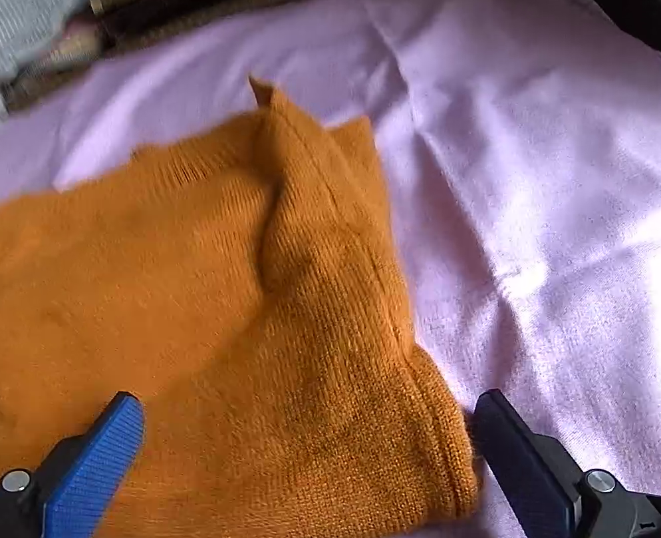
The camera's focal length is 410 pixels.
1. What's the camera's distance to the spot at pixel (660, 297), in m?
0.116 m
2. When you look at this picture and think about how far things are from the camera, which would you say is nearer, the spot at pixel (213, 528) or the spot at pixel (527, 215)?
The spot at pixel (213, 528)
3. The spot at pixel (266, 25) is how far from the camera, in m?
0.290 m
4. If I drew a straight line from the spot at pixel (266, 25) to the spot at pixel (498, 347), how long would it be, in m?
0.300 m
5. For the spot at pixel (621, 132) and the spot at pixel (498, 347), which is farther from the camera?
The spot at pixel (621, 132)
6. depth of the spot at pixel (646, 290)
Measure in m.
0.119 m
